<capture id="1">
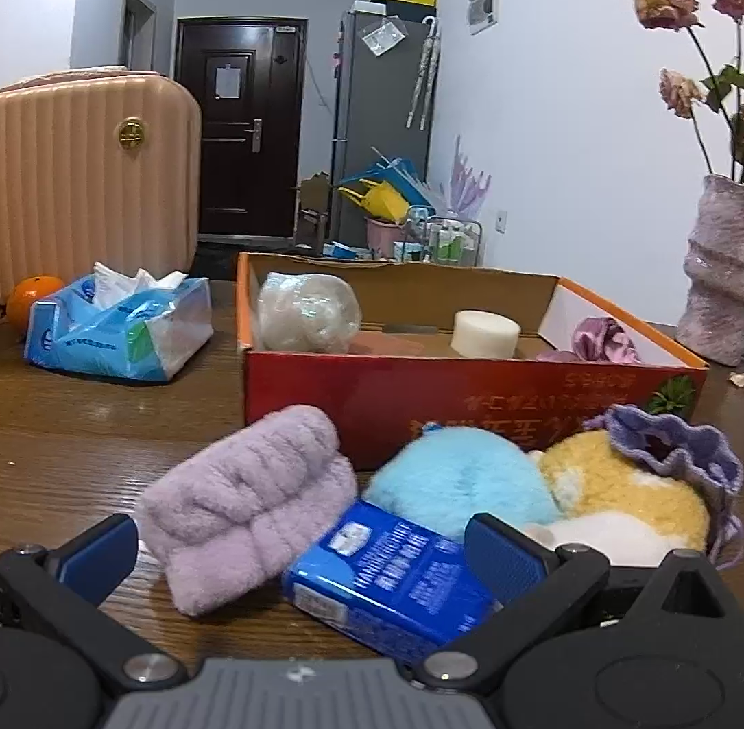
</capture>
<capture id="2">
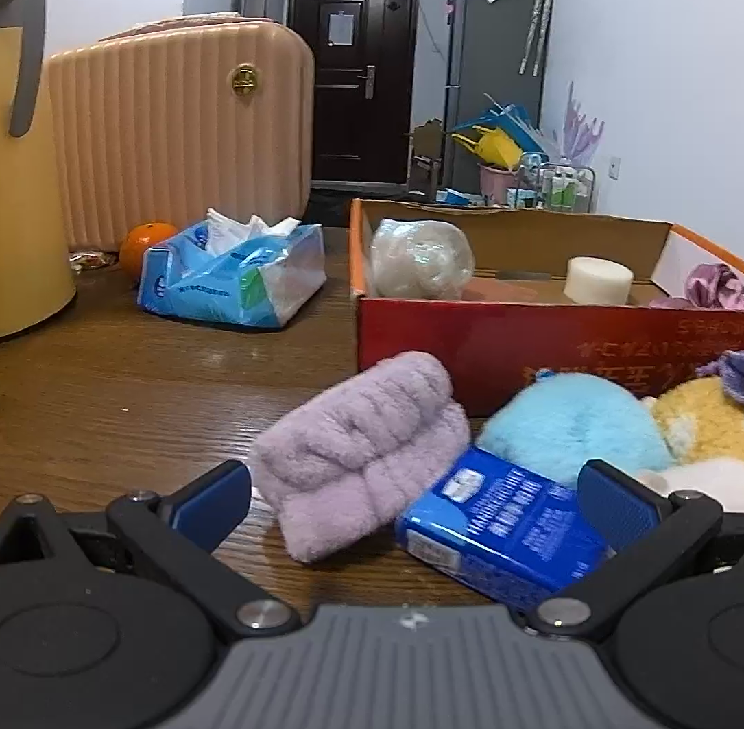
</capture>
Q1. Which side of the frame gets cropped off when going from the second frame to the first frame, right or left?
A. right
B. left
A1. B. left

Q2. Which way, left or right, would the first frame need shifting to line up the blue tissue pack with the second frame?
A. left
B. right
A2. B. right

